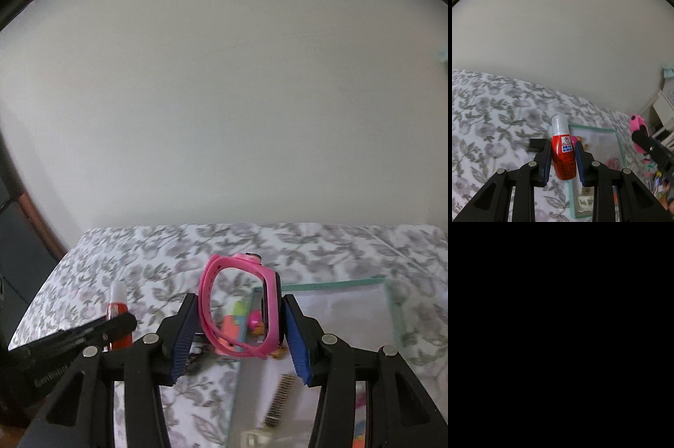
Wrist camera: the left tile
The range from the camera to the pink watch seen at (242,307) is 33.8 cm.
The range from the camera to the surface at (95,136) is 56.6 cm.
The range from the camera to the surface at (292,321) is 8.7 cm.
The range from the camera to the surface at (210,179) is 52.3 cm.
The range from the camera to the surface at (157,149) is 52.4 cm.
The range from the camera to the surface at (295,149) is 40.4 cm.
